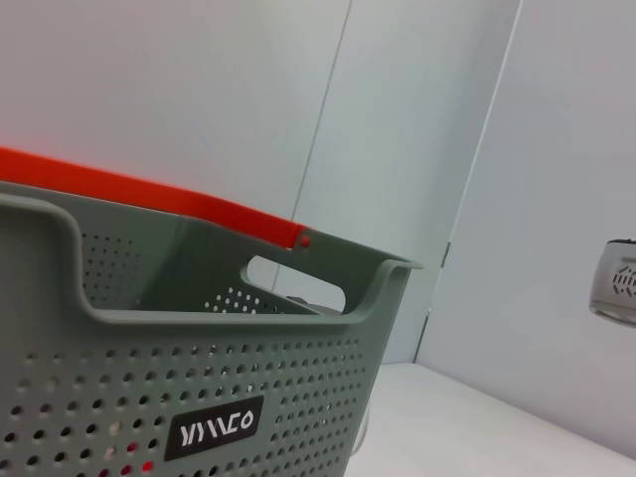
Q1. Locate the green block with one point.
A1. No green block in this image.

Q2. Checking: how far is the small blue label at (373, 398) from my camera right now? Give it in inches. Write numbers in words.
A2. No small blue label in view.

Q3. What's the camera depth reading for the spot at (556, 241)? Give it in inches. Write numbers in words.
A3. Thirty-five inches.

Q4. How far away from the viewer does the spot at (249, 453) sit? Give it in inches. Write numbers in words.
A4. Twelve inches.

Q5. Where along the depth axis is the storage bin at (199, 357), counting from the camera? Give it in inches. Write numbers in words.
A5. Ten inches.

